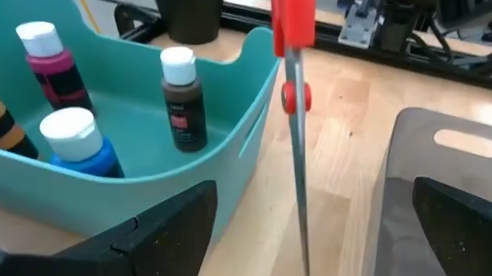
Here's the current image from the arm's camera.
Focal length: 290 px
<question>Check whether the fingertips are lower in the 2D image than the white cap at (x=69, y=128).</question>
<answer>Yes.</answer>
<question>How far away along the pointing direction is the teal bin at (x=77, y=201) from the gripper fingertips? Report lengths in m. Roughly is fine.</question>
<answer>I'd say 0.03 m.</answer>
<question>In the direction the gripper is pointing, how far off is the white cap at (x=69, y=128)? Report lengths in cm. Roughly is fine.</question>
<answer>Roughly 6 cm.</answer>
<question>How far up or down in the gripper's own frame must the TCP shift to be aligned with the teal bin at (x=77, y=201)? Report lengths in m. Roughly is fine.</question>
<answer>It's 0.03 m down.</answer>
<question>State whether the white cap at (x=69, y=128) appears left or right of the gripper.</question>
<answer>Going by the photo, left.</answer>
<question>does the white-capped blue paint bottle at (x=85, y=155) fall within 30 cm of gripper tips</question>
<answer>Yes</answer>
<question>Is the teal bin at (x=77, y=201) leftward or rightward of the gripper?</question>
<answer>Left, as far as I can tell.</answer>
